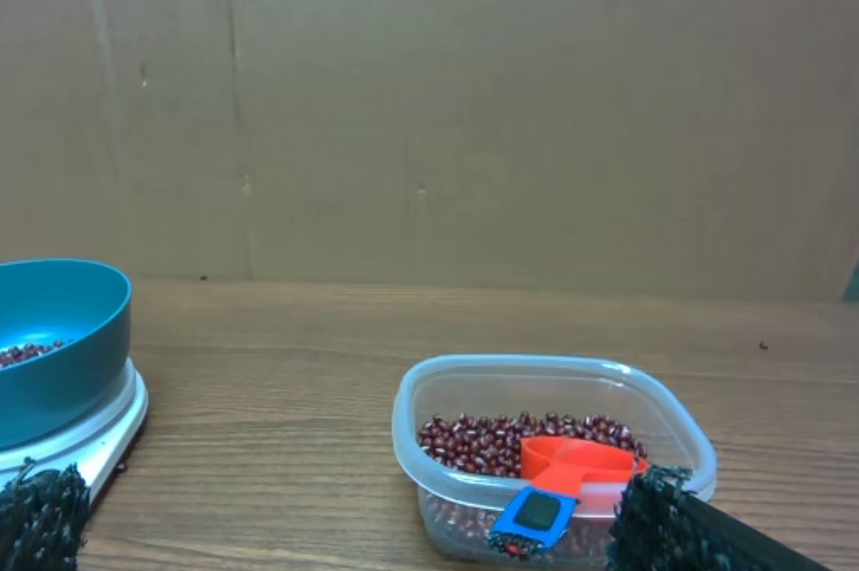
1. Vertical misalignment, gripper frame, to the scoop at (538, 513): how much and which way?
9.2 cm down
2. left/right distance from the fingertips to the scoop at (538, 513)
7.0 cm to the right
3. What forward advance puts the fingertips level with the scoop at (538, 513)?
8.6 cm
